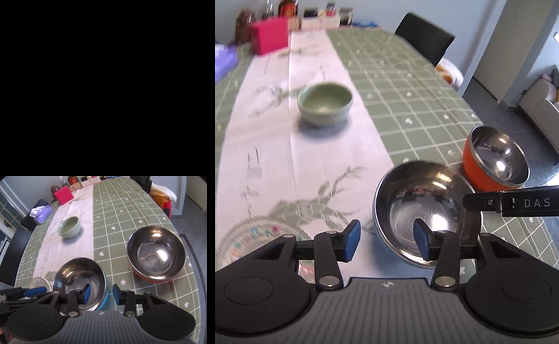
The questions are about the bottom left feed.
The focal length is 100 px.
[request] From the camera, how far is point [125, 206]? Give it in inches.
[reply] Depth: 14.2 inches.
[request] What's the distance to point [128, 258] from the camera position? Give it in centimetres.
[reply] 17.6 centimetres from the camera.
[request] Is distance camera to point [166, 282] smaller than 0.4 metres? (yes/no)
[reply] Yes
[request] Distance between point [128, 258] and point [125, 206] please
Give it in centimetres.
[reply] About 30.3 centimetres, straight-line.
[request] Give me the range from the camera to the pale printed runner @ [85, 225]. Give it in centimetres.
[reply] It's about 37.7 centimetres away.
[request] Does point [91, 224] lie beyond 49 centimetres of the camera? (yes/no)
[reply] No
